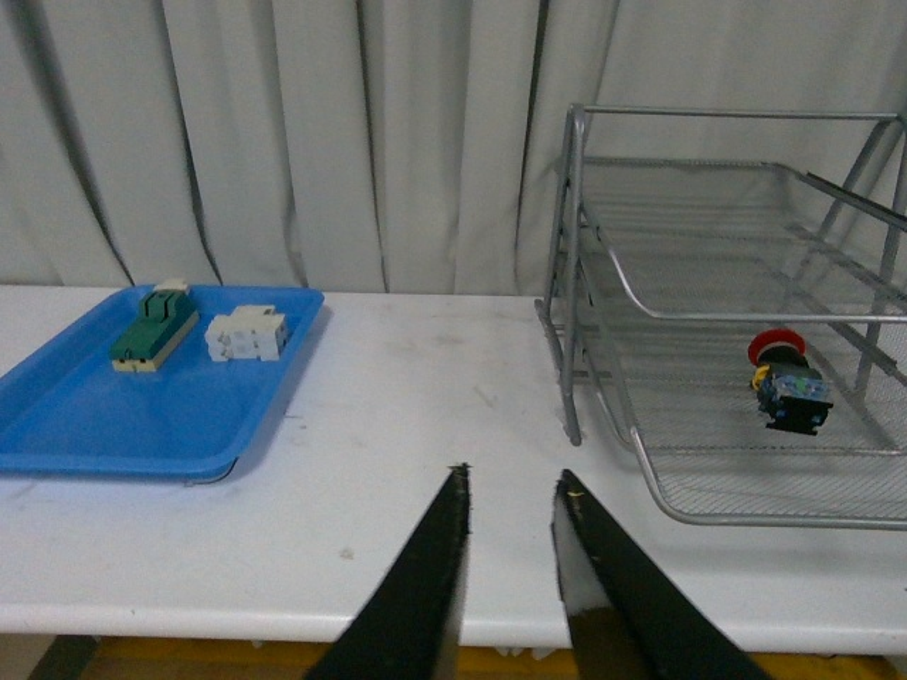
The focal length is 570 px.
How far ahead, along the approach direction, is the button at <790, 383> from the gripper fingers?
226 mm
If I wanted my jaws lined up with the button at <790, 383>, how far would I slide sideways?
Right by 210 mm
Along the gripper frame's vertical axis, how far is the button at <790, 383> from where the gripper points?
Down by 132 mm
